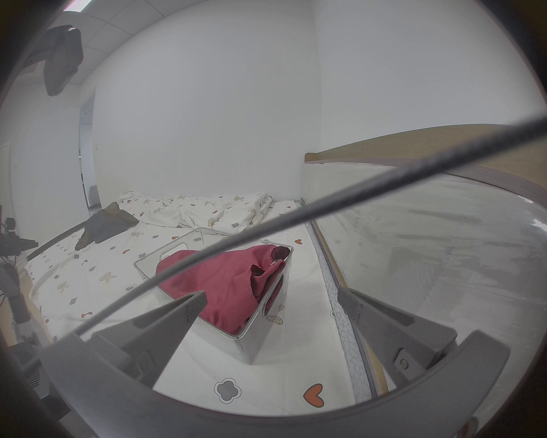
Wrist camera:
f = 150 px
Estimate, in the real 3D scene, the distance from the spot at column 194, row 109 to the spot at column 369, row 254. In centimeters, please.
155.0 cm.
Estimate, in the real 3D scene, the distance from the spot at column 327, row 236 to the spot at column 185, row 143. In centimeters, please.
138.6 cm.
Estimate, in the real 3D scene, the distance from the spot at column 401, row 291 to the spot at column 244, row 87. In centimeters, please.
151.0 cm.
